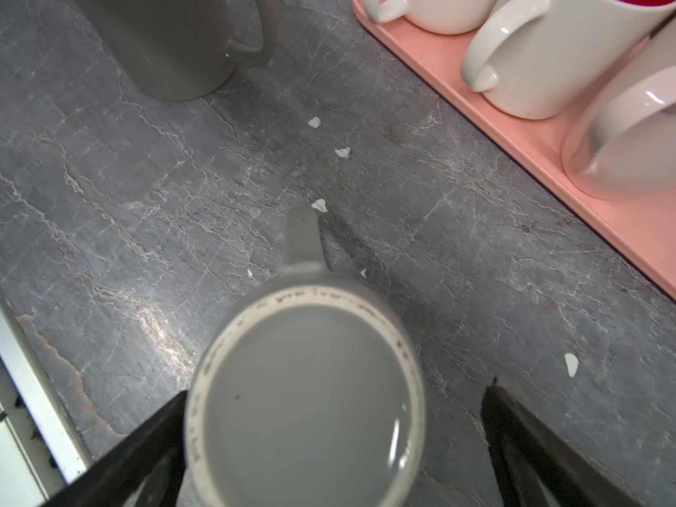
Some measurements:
camera-to-spot at pixel (644, 108) distance - 11.9 centimeters
the spot at pixel (124, 111) z distance from camera - 19.1 centimeters
the spot at pixel (262, 335) or the spot at pixel (205, 342) in front - The spot at pixel (262, 335)
d(the spot at pixel (298, 217), the spot at pixel (315, 178)) - 2.9 centimeters
the spot at pixel (315, 178) depth value - 19.1 centimeters
est. distance the spot at pixel (122, 174) to the spot at pixel (205, 342) - 11.4 centimeters
direct distance the spot at pixel (262, 335)–the spot at pixel (124, 111) - 20.5 centimeters
lens-to-spot at pixel (122, 174) distance - 18.0 centimeters
